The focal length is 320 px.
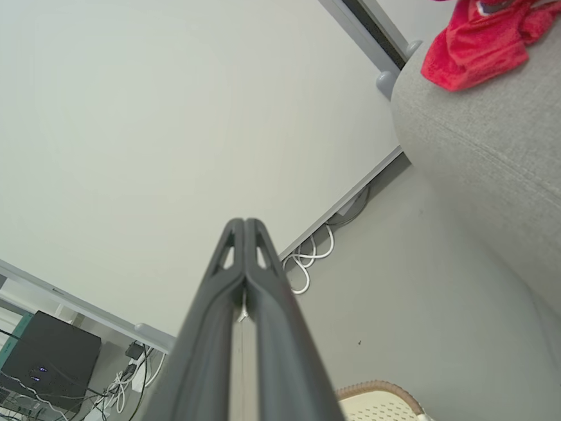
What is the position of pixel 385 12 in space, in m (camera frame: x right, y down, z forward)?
(0.203, -0.385, 0.627)

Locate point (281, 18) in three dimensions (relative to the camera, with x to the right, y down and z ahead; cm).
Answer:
(0.0, -36.5, 59.9)

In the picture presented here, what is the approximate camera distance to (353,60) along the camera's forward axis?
0.66 metres

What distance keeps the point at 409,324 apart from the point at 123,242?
684 millimetres

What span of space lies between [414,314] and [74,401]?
1886mm

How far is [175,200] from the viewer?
0.75 m

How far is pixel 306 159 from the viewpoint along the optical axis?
2.478 feet

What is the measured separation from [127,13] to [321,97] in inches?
16.19

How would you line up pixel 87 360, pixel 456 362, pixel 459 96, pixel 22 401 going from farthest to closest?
pixel 87 360 > pixel 22 401 > pixel 456 362 > pixel 459 96

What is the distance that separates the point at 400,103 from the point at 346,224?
500 millimetres

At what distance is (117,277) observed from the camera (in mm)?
839

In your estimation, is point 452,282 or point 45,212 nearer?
point 452,282

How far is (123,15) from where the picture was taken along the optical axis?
54.5cm

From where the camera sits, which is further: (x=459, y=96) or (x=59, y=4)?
(x=59, y=4)

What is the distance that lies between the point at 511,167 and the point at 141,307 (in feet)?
3.10

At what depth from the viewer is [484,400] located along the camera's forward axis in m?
0.45

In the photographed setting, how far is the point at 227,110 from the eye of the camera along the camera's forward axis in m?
0.67

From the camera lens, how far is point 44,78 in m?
0.57

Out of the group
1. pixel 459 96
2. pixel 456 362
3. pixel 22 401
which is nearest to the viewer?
pixel 459 96

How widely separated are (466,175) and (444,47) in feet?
0.40

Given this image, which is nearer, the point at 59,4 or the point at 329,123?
the point at 59,4

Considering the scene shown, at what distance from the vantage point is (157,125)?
0.65 metres

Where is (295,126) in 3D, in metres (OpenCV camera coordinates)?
(0.032, -0.186, 0.710)
